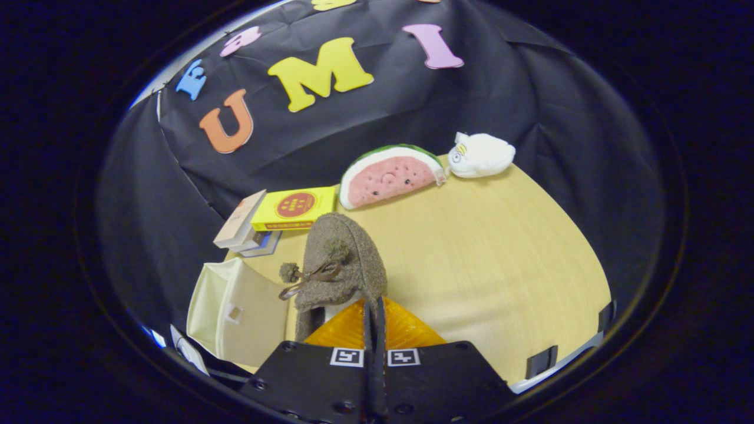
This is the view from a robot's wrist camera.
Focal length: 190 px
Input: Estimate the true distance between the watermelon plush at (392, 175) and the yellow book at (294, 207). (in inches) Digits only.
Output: 12.5
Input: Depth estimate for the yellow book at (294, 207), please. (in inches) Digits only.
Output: 21.6
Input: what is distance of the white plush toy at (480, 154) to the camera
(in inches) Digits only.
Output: 17.8
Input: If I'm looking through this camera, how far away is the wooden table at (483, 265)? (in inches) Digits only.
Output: 12.6
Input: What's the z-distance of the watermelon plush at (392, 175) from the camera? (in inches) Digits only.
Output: 19.7
